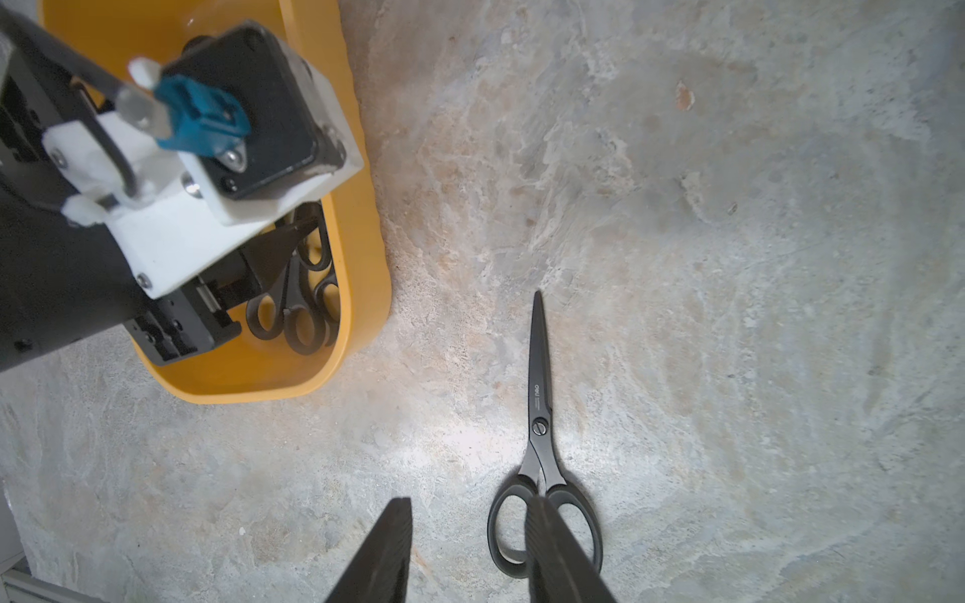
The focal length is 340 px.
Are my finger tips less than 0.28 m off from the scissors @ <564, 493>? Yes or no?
yes
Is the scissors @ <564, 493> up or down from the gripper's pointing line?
down
